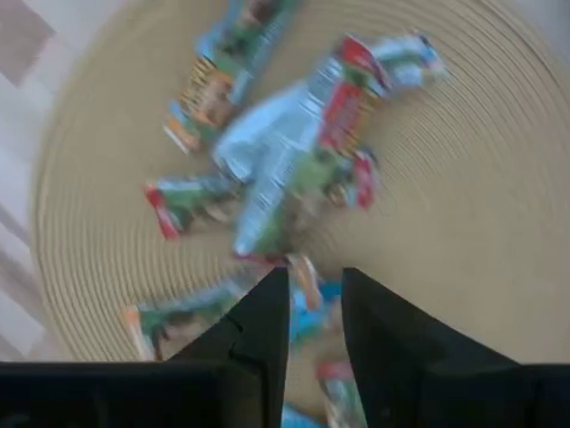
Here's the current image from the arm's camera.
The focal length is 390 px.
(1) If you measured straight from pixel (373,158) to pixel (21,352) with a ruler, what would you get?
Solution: 29.2 cm.
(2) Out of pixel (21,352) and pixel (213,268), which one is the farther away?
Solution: Pixel (21,352).
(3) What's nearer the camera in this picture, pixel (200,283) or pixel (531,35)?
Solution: Pixel (531,35).
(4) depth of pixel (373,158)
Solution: 21.9 cm.
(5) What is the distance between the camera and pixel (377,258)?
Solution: 23.3 cm.
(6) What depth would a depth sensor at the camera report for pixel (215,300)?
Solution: 23.9 cm.
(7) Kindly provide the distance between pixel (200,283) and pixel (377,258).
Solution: 11.3 cm.
